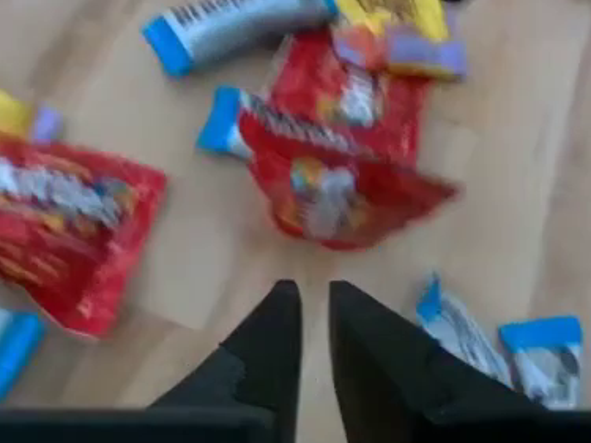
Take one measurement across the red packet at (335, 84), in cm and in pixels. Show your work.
Actual size ~ 7.0 cm
Edge pixels: (278, 58), (417, 122)
Size in pixels = sqrt((417 - 278)**2 + (122 - 58)**2) = 153 px
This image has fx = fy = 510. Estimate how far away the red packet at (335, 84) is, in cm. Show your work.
Depth = focal length * actual size / size in pixels = 510 * 7.0 / 153 = 23.3 cm
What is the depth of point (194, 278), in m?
0.206
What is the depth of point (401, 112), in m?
0.233
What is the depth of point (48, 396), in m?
0.184
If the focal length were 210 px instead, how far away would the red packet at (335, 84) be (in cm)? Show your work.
Depth = focal length * actual size / size in pixels = 210 * 7.0 / 153 = 9.6 cm
